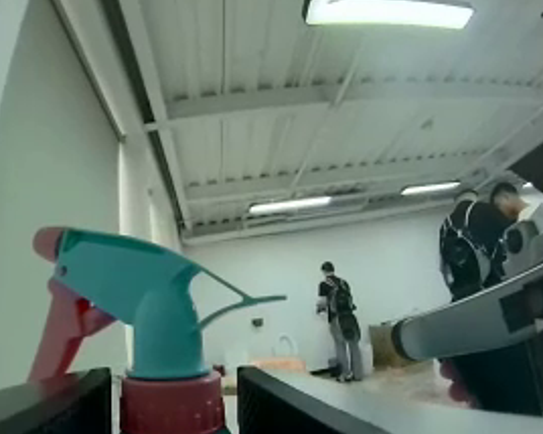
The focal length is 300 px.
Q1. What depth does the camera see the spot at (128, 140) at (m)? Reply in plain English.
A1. Roughly 2.12 metres.

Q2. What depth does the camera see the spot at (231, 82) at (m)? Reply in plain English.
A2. Roughly 2.35 metres.

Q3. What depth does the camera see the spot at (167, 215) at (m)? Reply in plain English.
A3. Roughly 3.52 metres.

